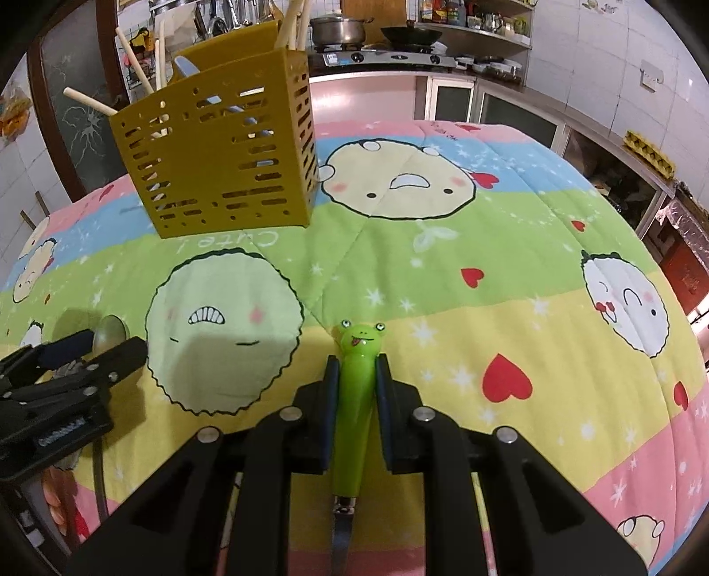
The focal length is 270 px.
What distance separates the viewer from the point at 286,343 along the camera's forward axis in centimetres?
13.8

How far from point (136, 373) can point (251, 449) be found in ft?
0.413

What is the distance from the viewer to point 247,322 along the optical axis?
0.145 metres

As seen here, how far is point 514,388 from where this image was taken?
0.357ft

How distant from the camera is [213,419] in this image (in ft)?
0.367

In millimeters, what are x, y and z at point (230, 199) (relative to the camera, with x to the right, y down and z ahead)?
(-93, -68, 180)

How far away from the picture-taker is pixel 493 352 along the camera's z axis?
12.2 cm

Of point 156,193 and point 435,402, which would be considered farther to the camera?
point 156,193

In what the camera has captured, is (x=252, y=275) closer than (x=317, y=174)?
Yes

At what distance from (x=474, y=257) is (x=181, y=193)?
21.9cm

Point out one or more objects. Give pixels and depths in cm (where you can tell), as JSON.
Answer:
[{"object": "pale blue utensil", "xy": [191, 71]}, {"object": "green frog-handled utensil", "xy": [357, 386], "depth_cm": 11.0}]

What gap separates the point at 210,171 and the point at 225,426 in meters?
0.164

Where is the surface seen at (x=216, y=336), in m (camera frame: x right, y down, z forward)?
(-0.079, 0.026, 0.139)

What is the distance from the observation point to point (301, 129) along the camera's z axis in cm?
16.3

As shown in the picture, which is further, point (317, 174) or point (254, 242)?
point (317, 174)

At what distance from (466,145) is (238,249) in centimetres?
27.1

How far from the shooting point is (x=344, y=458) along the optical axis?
0.314 ft

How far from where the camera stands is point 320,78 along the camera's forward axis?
30.38 inches
